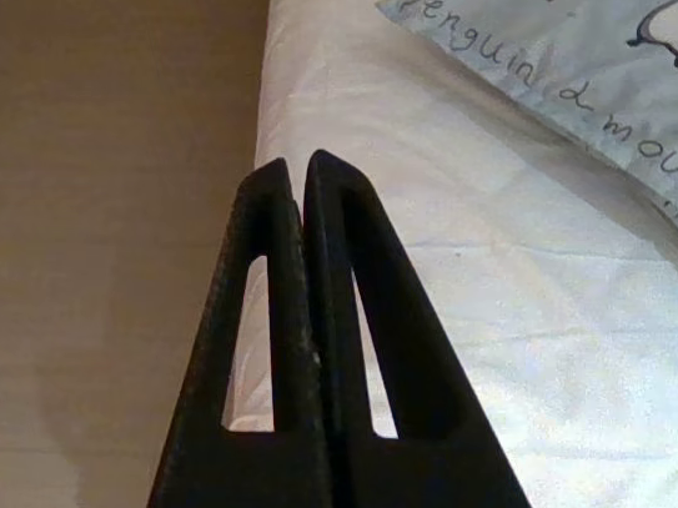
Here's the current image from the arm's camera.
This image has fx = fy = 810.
Of pixel 596,169 and the bed located at 501,347, the shallower in depth is the bed located at 501,347.
Of pixel 176,41 and pixel 471,15, the shallower in depth is pixel 471,15.
Of pixel 299,84 and pixel 15,56, the shallower in depth is pixel 299,84.
Of pixel 501,9 and pixel 197,8, the shallower in depth is pixel 501,9.
The segment joining pixel 176,41 and the bed located at 501,347 has a length of 52.9 inches.
Taking depth into account, pixel 471,15 and pixel 596,169 are 6.1 inches apart.
Going straight from pixel 197,8 to pixel 501,9 covers 50.2 inches.
